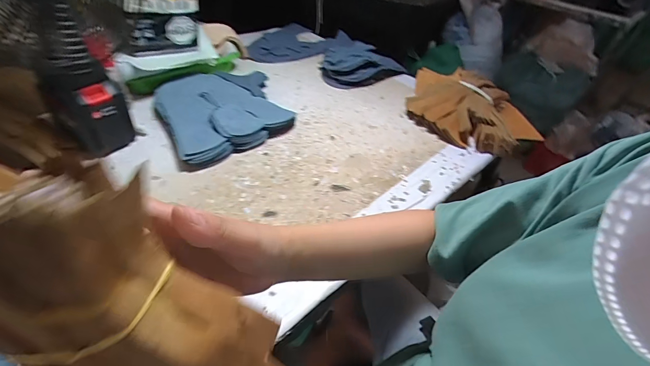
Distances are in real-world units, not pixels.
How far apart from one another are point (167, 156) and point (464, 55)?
6.391ft

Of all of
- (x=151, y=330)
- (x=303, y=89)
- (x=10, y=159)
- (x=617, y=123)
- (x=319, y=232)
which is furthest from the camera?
(x=617, y=123)

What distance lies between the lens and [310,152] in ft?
1.860

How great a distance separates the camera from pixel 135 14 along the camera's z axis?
593 millimetres

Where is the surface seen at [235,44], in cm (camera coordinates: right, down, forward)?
(-20.9, -32.4, 78.6)

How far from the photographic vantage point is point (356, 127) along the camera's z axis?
0.626 m

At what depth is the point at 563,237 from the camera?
20.9cm

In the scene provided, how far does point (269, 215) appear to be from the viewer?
0.452 m

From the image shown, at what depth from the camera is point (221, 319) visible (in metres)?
0.152

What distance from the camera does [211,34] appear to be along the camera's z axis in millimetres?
790

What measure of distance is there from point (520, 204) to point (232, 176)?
1.244 feet

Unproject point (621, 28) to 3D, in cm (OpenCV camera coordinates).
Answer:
(158.1, -82.5, 179.7)

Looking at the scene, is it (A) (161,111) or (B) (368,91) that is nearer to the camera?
(A) (161,111)

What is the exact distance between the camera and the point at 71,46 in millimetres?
396

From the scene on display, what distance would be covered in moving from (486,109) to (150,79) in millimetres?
620

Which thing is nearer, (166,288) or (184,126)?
(166,288)

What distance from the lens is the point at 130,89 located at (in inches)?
25.02

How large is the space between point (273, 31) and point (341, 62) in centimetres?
29.6

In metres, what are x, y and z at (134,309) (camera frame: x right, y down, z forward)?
(-0.074, 0.049, 0.130)

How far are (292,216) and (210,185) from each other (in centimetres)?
13.3

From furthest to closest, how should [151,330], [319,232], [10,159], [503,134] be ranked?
[503,134] > [10,159] > [319,232] > [151,330]

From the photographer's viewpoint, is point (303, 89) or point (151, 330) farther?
point (303, 89)

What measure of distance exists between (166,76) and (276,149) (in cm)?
27.2
